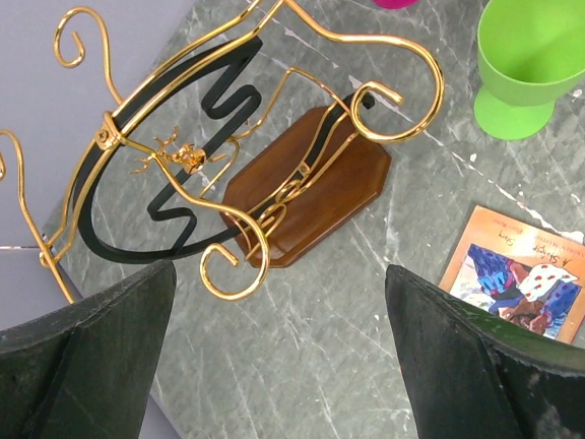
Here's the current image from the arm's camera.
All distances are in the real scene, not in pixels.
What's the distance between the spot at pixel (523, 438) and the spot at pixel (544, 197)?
40.6 centimetres
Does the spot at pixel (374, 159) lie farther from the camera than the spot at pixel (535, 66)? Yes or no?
yes
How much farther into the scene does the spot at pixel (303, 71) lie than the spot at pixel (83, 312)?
41.3 centimetres
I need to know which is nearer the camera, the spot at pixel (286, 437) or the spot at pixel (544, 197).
the spot at pixel (544, 197)
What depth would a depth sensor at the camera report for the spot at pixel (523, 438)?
6.6 centimetres
